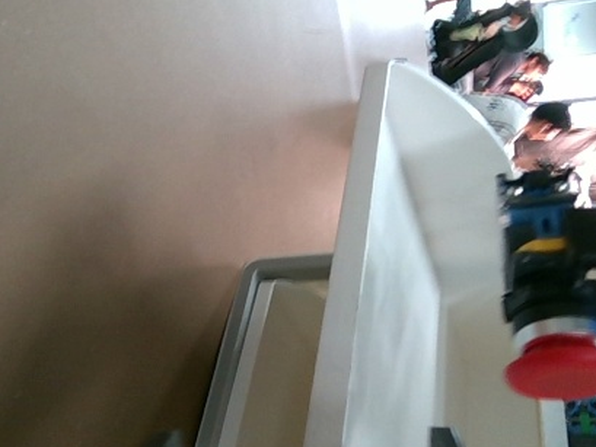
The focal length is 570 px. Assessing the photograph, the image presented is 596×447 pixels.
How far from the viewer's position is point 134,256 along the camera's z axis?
0.319m

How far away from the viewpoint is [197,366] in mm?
371

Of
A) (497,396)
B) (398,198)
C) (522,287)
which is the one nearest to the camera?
(522,287)

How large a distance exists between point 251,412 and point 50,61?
242mm

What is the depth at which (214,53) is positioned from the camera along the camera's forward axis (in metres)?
0.414

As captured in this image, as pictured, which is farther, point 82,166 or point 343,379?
point 82,166

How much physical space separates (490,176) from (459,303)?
9.9 centimetres

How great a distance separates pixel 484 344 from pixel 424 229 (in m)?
0.085

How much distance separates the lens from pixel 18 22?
0.255m

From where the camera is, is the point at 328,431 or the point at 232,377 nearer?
the point at 328,431

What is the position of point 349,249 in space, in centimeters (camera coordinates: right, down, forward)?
(1.8, 0.9, 19.5)

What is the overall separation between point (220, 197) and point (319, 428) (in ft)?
0.888

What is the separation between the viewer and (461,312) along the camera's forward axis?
37.6 centimetres

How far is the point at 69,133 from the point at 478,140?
8.23 inches

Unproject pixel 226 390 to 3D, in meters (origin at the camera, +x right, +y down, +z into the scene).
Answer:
(-0.047, 0.111, 0.375)

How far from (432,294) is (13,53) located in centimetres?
26.5

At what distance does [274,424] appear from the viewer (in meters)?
0.382

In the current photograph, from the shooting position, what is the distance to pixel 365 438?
0.219 m

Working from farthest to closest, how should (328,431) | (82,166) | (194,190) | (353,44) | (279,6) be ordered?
(353,44), (279,6), (194,190), (82,166), (328,431)

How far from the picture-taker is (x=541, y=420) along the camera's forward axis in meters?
0.301

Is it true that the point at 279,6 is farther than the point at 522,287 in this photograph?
Yes

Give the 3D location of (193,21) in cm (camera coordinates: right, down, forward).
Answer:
(-7.0, -13.6, 38.9)

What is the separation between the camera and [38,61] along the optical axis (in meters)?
0.264
